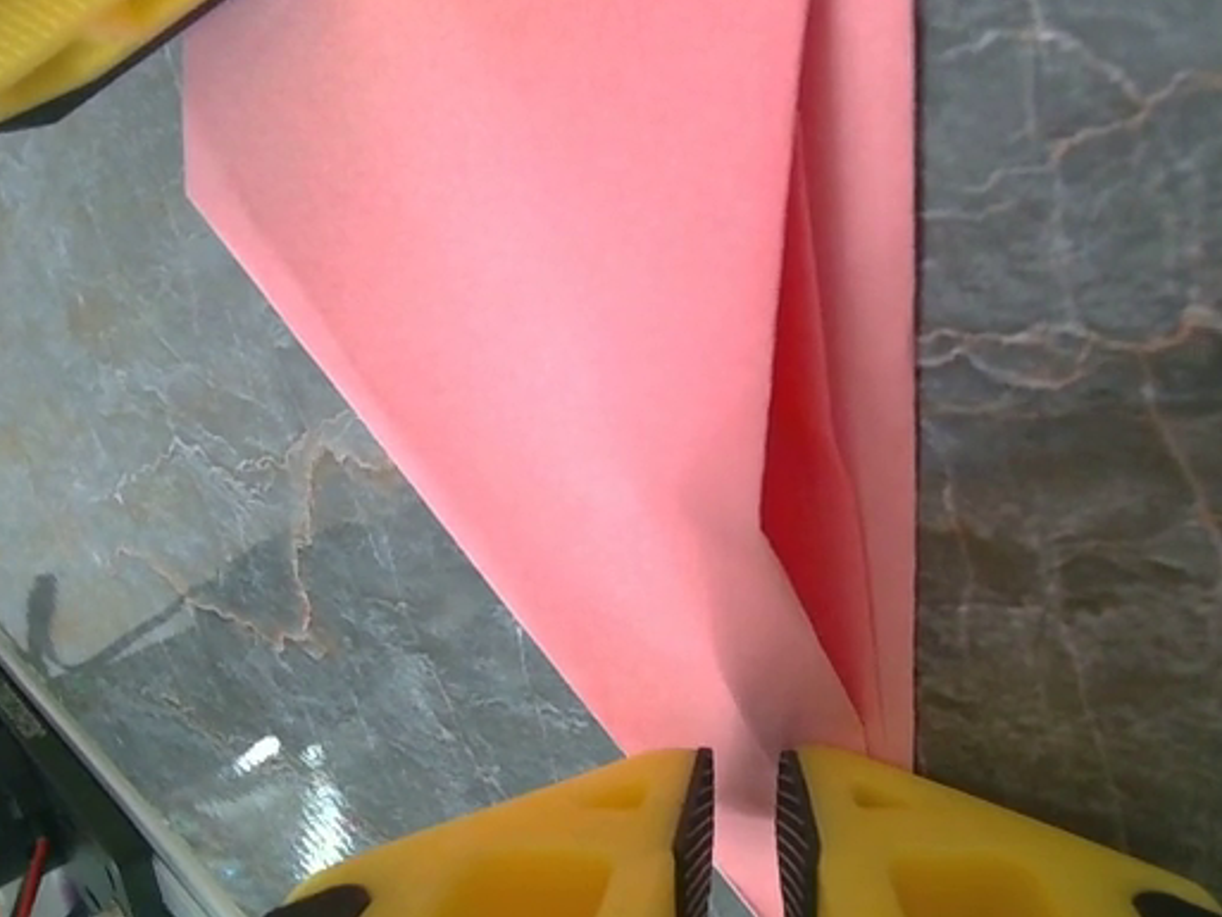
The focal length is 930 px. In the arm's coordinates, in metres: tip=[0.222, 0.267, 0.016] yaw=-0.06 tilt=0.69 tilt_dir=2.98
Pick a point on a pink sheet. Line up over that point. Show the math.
Pink sheet: pixel (546, 146)
Going straight down, the gripper lands at: (761, 781)
Gap right in the image ≈ -0.025 m
Gap up in the image ≈ 0.061 m
Image right, in the arm's axes = (cos(yaw), sin(yaw)) = (cos(-0.06), sin(-0.06)) = (0.998, -0.060)
Image up, in the arm's axes = (-sin(yaw), cos(yaw)) = (0.060, 0.998)
Move = gap right × image right + gap up × image up = -0.025 × (0.998, -0.060) + 0.061 × (0.060, 0.998) = (-0.021, 0.062) m
Target = tip + move = (0.222, 0.267) + (-0.021, 0.062) = (0.201, 0.329) m
Length of the move = √((-0.021)² + 0.062²) = 0.065 m
Lined up already (within 0.02 m)? 0.065 ≥ 0.02, so no
